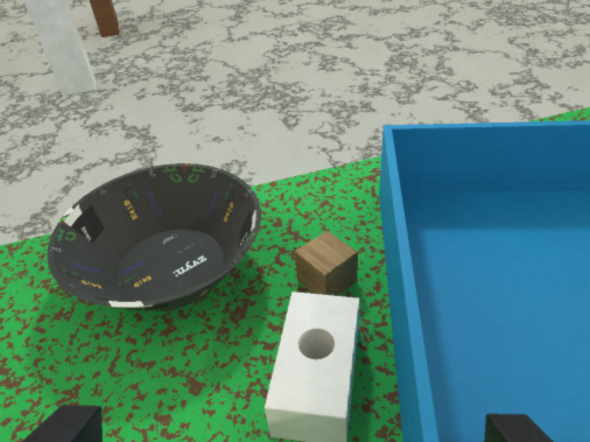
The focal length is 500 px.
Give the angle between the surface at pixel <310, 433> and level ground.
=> 90 degrees
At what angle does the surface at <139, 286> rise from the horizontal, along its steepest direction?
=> 0 degrees
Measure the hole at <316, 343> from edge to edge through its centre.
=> 2.1 cm
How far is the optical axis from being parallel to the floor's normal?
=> 49 degrees
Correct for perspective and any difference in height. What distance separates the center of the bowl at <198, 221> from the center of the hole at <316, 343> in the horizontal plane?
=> 14.6 cm
